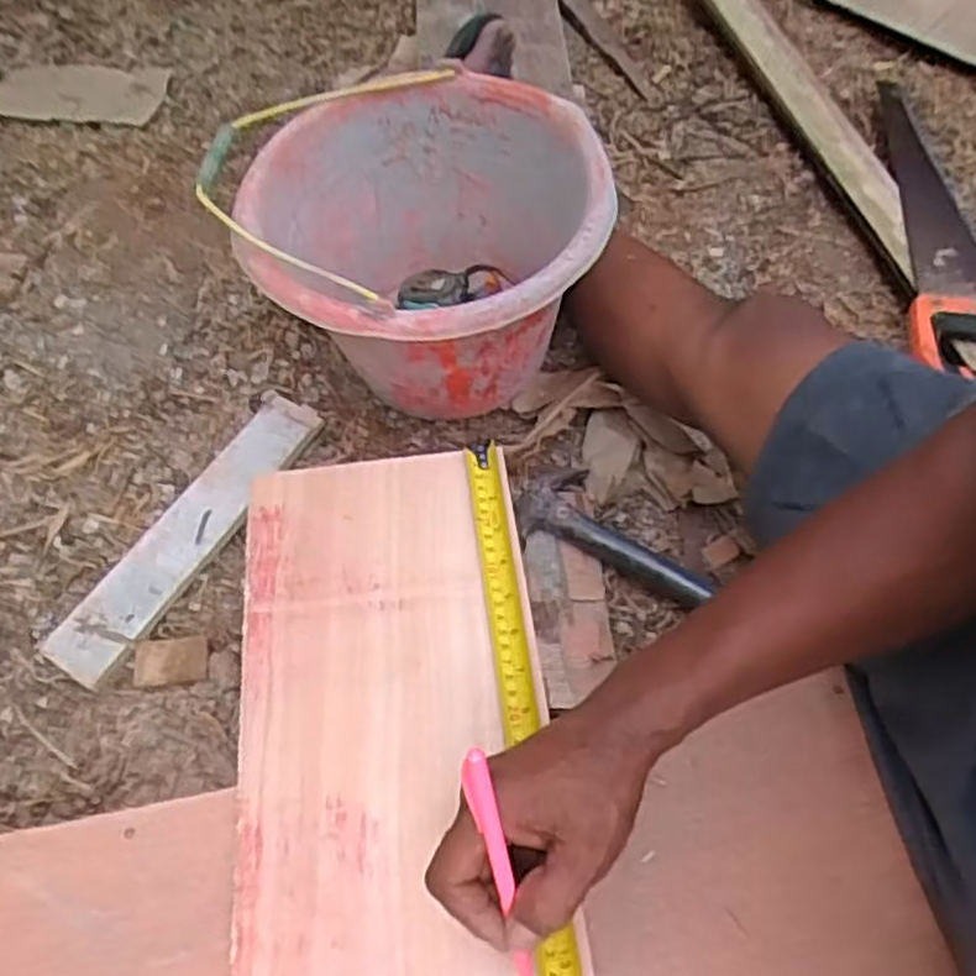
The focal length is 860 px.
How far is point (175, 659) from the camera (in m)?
0.687
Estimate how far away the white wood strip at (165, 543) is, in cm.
74.9
